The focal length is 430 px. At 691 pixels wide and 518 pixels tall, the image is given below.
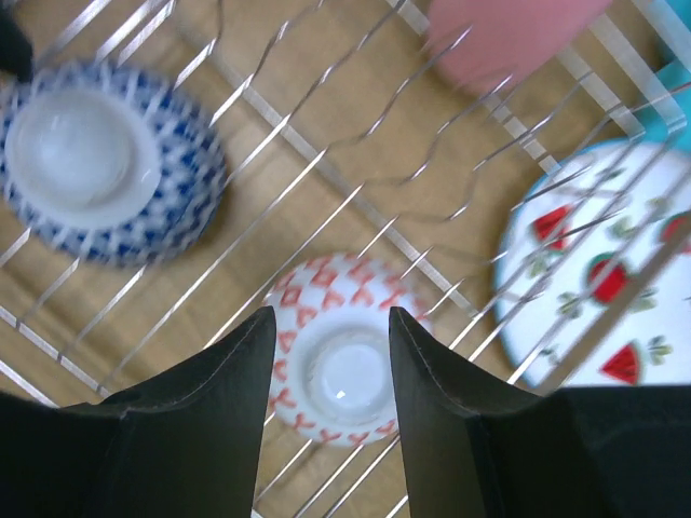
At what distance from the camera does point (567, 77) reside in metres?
0.310

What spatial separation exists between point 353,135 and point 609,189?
0.194m

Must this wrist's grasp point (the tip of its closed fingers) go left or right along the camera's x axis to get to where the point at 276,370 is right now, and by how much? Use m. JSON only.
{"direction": "left", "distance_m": 0.032}

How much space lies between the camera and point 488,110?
0.996ft

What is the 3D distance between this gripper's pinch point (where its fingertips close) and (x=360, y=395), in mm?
82

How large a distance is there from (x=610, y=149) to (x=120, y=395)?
339 mm

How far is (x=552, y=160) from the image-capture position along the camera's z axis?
1.024ft

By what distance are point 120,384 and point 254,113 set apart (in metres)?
0.201

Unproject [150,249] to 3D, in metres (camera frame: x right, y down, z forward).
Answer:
(-0.105, -0.006, 0.224)

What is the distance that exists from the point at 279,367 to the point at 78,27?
0.247 meters

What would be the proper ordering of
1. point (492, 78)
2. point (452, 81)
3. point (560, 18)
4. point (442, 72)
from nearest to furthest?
point (560, 18) → point (492, 78) → point (452, 81) → point (442, 72)

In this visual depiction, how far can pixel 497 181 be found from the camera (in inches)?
12.11

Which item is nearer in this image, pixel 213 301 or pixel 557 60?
pixel 213 301

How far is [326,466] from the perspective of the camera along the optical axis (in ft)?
0.994

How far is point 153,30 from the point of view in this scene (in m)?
0.271

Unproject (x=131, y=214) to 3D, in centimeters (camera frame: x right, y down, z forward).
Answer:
(-10.7, -2.3, 20.7)

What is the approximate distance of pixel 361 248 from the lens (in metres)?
0.297

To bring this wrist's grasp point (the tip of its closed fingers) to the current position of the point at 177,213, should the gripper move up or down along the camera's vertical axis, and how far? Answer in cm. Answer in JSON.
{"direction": "up", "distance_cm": 4.5}

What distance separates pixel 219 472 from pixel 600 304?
317mm

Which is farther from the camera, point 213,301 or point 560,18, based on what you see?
point 213,301

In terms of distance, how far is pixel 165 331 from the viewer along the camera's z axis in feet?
0.927

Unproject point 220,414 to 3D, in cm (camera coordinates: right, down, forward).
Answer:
(-2.6, 3.2, 8.7)

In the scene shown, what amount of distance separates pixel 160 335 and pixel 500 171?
0.867 ft

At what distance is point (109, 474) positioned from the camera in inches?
2.11

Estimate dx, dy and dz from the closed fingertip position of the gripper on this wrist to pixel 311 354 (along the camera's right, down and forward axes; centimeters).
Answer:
(-1.3, 2.8, 6.7)

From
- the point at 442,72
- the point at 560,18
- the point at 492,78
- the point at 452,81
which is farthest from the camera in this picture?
the point at 442,72

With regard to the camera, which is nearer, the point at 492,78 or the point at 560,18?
the point at 560,18
